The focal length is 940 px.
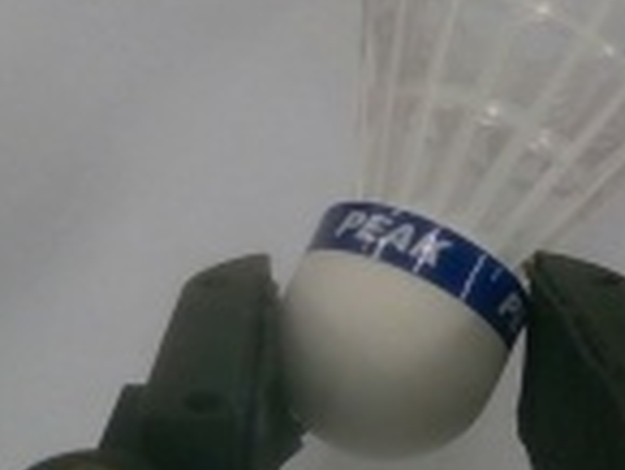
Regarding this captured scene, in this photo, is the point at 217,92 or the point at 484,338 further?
the point at 217,92

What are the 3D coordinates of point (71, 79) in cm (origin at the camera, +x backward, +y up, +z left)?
(-24.5, 4.0, 6.3)

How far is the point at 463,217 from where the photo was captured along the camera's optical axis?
0.316 ft

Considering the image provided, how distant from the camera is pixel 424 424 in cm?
9.1

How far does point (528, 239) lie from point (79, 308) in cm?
14.8

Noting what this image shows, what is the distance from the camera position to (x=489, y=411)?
0.24 meters

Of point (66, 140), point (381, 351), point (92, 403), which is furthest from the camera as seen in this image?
point (66, 140)

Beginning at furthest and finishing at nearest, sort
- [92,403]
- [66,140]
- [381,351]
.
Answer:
1. [66,140]
2. [92,403]
3. [381,351]

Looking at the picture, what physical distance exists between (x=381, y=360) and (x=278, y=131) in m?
0.17

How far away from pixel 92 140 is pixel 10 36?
0.119ft

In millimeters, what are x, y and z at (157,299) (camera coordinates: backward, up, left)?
(-227, -16, 38)

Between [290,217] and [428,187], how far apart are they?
5.84 inches

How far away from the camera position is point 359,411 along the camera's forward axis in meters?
0.09

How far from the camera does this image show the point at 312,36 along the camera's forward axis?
0.27 meters

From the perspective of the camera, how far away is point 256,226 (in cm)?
24.2

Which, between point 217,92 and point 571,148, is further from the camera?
point 217,92

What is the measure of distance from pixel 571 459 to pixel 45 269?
0.16 meters

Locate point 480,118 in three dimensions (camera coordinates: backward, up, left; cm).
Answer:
(-9.8, 1.2, -1.7)

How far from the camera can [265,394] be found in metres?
0.08

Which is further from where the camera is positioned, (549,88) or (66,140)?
(66,140)

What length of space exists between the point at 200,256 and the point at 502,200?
14.6 cm

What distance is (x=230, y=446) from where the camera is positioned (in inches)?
2.90

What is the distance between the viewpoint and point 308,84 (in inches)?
10.40
